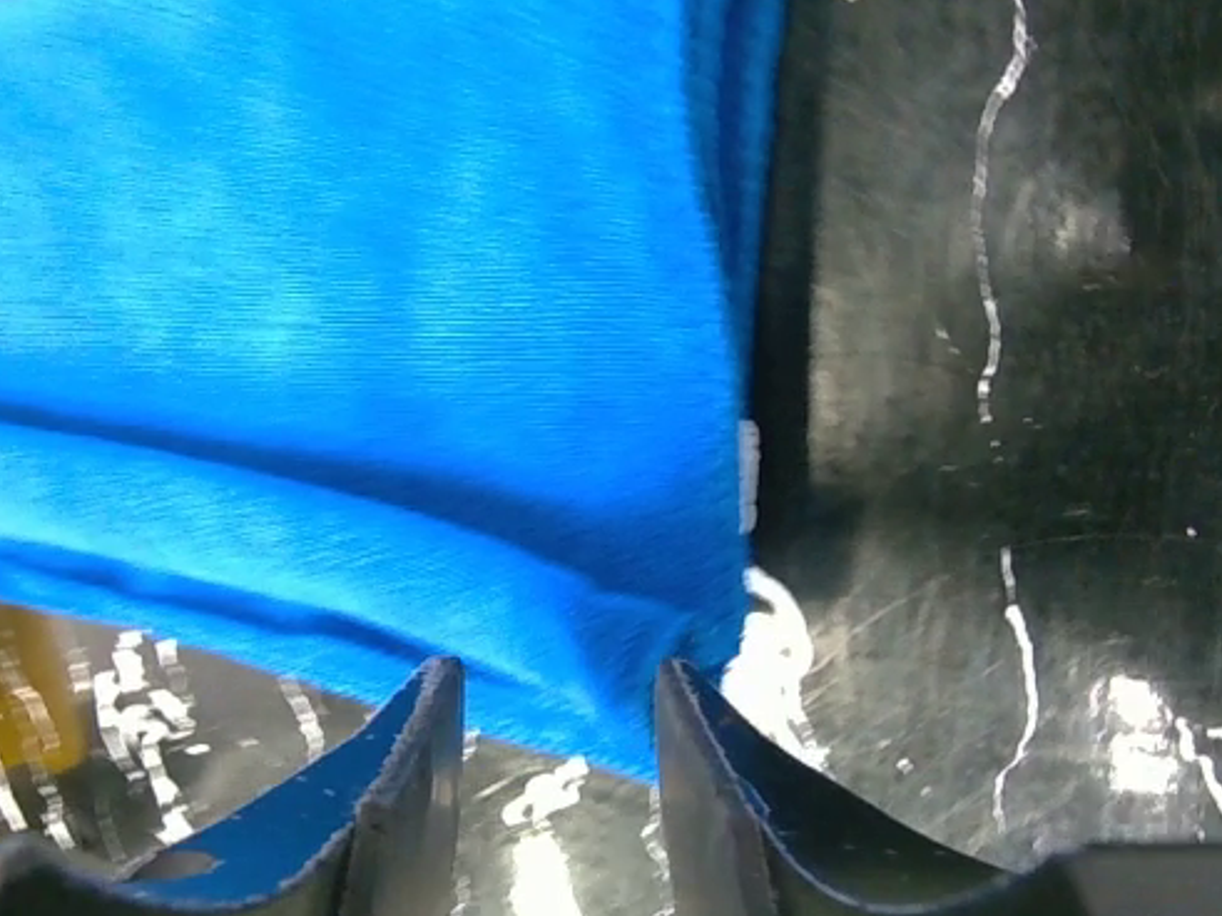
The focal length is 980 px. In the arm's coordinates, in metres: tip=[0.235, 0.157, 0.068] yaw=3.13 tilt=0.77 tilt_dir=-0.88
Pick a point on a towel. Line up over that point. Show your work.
Towel: pixel (309, 349)
Going straight down, the gripper lands at: (638, 628)
Offset right in the image ≈ -0.086 m
Offset up in the image ≈ 0.043 m
Image right, in the arm's axes = (cos(yaw), sin(yaw)) = (cos(3.13), sin(3.13)) = (-1.000, 0.012)
Image up, in the arm's axes = (-sin(yaw), cos(yaw)) = (-0.012, -1.000)
Move = offset right × image right + offset up × image up = -0.086 × (-1.000, 0.012) + 0.043 × (-0.012, -1.000) = (0.085, -0.044) m
Goal = tip + move = (0.235, 0.157) + (0.085, -0.044) = (0.320, 0.113) m
Length of the move = √(0.085² + (-0.044)²) = 0.096 m
Lined up before moving (within 0.02 m)? 0.096 ≥ 0.02, so no
